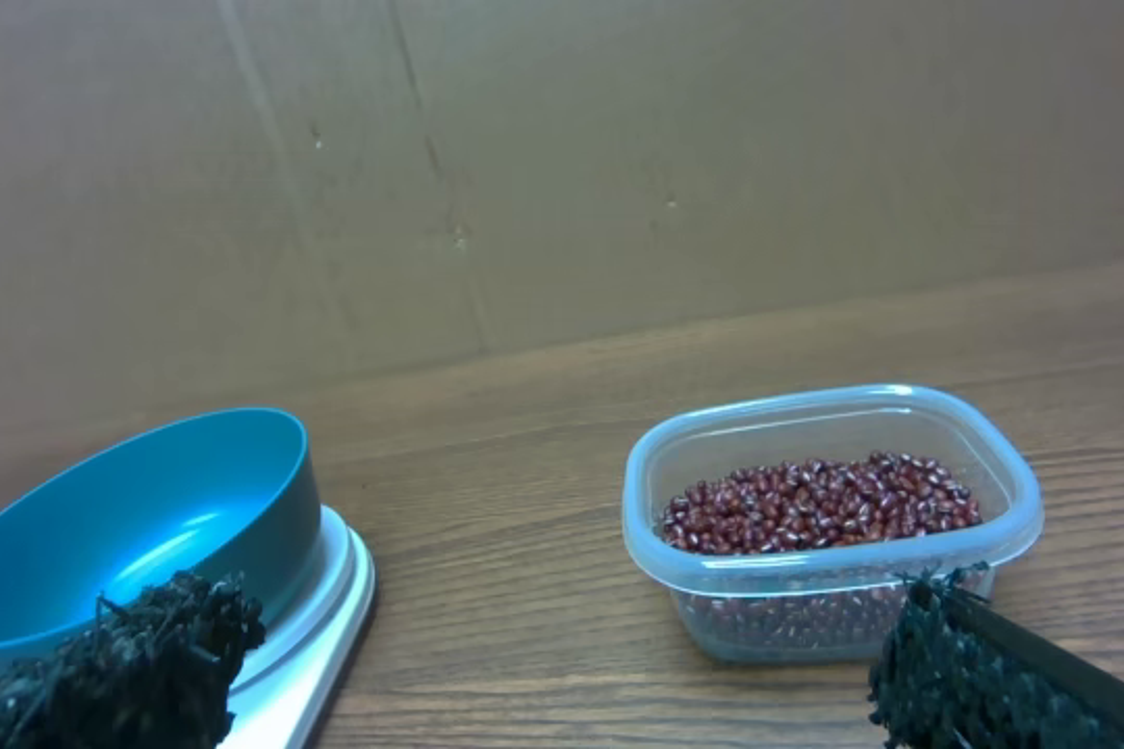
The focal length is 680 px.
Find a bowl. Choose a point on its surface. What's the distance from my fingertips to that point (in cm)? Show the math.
Where the fingertips would meet: at (571, 618), depth: about 9.5 cm
Bowl: at (798, 606), depth: about 25.1 cm
Forward = object depth - fingertip depth = 25.1 - 9.5 = 15.6 cm
Right of the fingertips: about 8.4 cm
Down from the fingertips: about 5.3 cm
Straight-line distance = sqrt(forward^2 + right^2 + down^2) = sqrt(15.6^2 + 8.4^2 + 5.3^2) = 18.5 cm
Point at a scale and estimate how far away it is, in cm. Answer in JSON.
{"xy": [290, 668], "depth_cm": 31.1}
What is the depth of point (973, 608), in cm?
8.1
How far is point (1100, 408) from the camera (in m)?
0.389
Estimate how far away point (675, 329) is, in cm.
61.2
